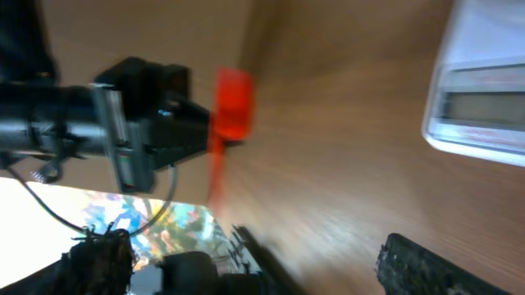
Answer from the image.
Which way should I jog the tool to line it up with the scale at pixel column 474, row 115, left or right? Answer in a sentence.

Relative to the end effector, the scale at pixel column 474, row 115 falls on the right.

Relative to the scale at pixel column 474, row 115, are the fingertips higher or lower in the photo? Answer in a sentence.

The fingertips are lower in the photo.

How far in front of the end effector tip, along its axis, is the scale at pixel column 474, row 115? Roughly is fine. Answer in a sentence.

Measured along the approach axis, the fingertips are short of the scale at pixel column 474, row 115 by 0.11 meters.

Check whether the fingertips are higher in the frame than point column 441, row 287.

Yes.

